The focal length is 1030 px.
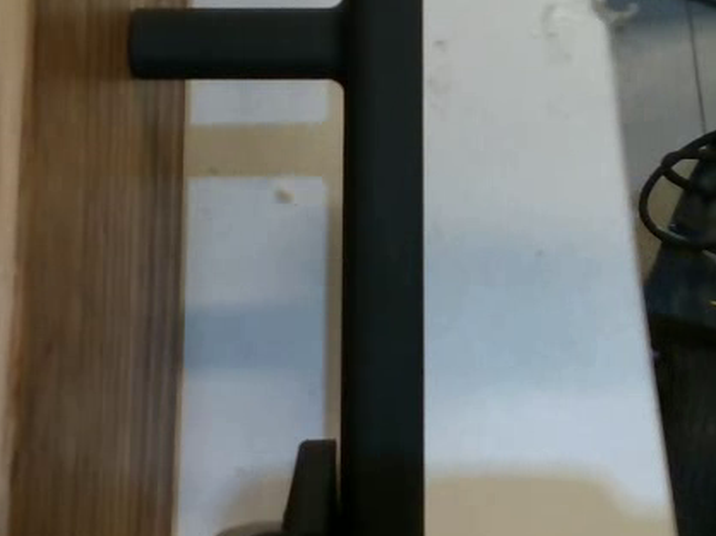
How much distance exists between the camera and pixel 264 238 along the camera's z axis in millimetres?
261

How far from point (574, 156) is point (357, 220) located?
0.364 feet

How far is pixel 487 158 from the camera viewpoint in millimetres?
261

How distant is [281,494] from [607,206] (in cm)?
10.7

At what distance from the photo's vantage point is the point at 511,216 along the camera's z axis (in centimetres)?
25.8

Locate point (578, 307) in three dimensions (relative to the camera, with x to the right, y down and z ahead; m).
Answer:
(0.054, 0.010, 0.252)

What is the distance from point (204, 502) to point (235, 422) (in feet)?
0.07

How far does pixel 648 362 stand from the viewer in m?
0.25

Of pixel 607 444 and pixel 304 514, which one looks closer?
pixel 304 514

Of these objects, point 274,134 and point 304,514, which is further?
point 274,134

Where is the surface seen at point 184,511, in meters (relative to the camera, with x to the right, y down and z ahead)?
(-0.042, 0.058, 0.249)

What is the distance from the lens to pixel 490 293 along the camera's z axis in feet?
0.83

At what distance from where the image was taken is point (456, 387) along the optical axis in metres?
0.25

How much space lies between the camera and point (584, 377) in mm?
249

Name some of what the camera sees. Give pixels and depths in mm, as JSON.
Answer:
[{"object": "black bar handle", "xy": [381, 218], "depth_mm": 165}]

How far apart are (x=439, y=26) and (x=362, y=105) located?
0.11 m

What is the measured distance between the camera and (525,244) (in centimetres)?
25.6
